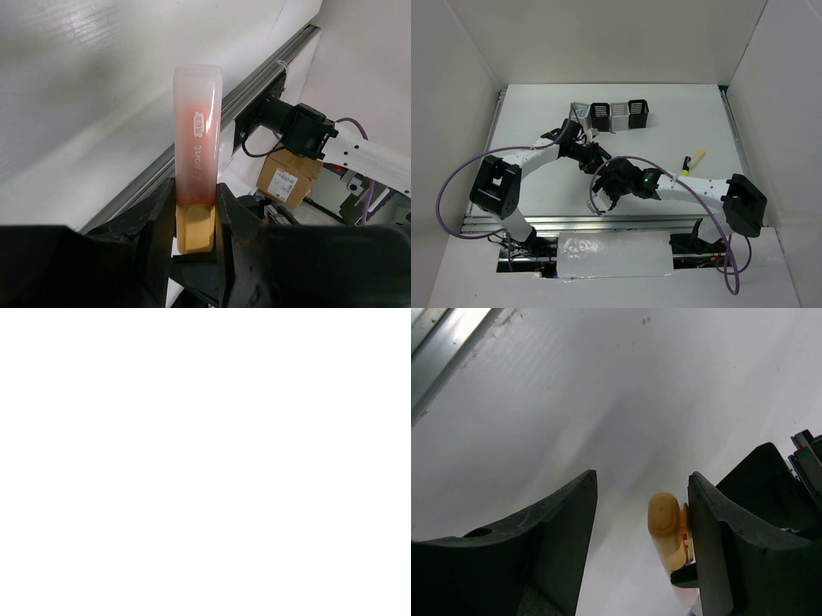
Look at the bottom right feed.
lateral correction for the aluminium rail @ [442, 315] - Left.
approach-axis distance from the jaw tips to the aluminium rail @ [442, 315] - 3.3 inches.
